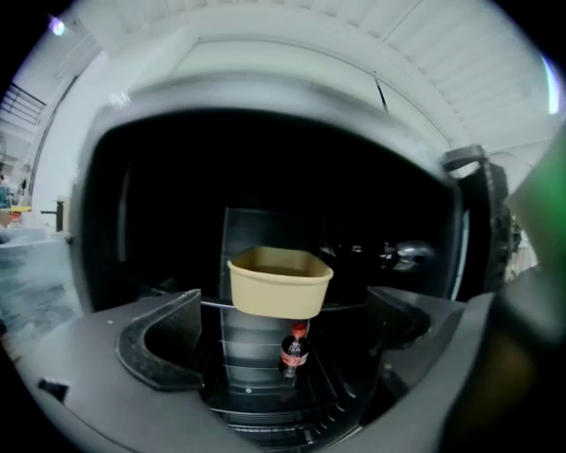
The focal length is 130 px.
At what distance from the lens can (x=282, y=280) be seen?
119 millimetres

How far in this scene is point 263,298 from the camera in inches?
4.83

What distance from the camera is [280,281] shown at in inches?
4.71

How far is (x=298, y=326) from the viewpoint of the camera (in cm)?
24.9

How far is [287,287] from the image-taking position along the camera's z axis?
12.0 centimetres

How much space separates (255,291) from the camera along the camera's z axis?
12.3cm

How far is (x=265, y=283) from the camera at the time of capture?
0.398ft
